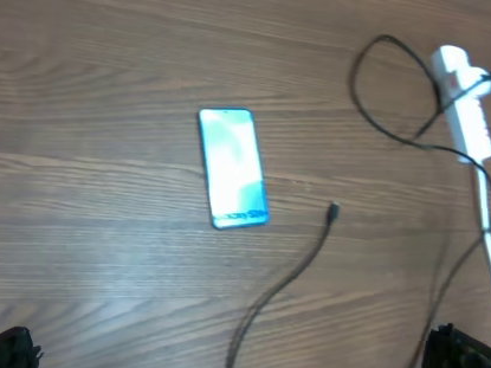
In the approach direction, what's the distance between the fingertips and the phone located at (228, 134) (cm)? ~42.3 cm
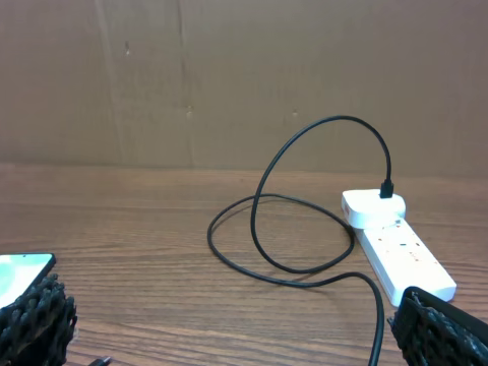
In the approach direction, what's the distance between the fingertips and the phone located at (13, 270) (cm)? ~22.1 cm
